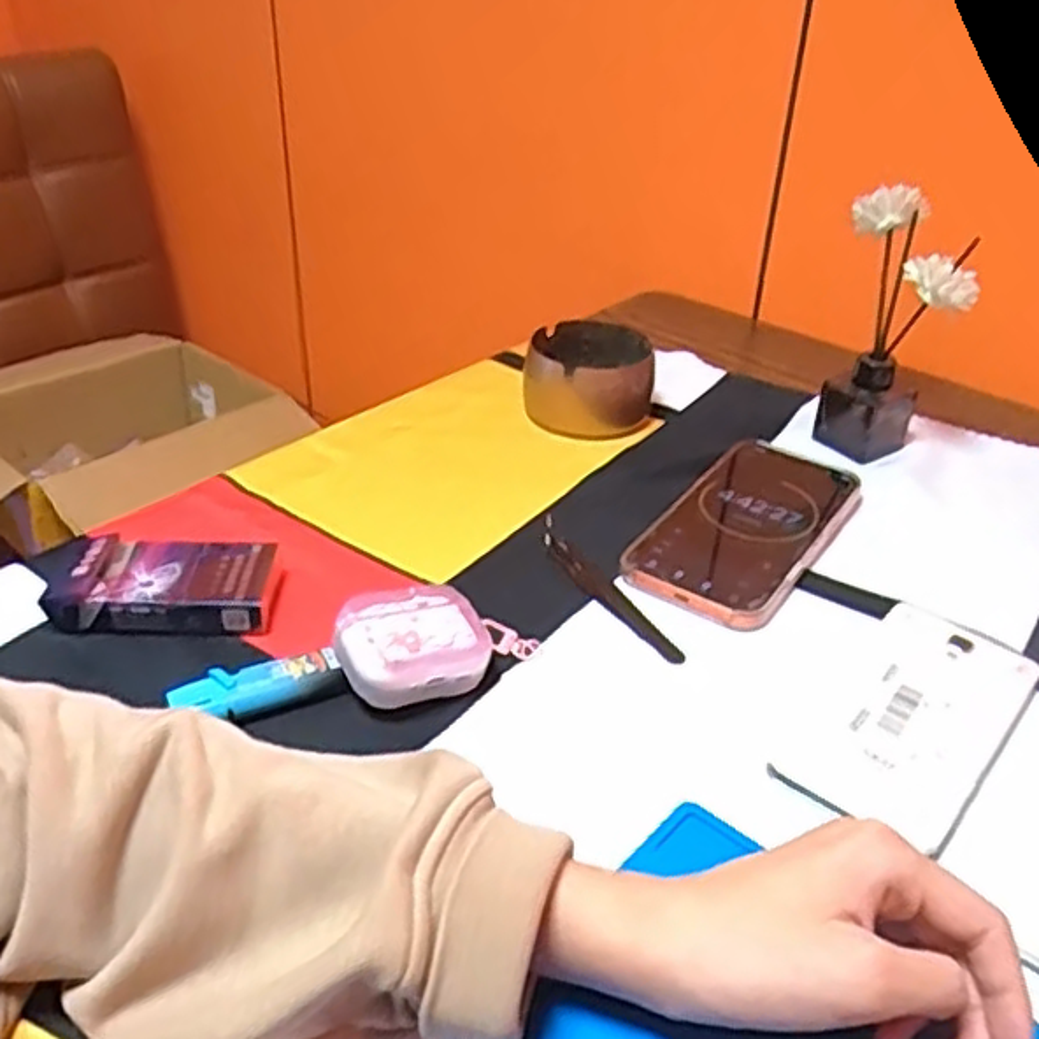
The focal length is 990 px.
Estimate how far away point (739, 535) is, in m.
0.553
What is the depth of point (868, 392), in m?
0.592
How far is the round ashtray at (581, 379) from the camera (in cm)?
67.3
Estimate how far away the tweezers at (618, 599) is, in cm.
51.2
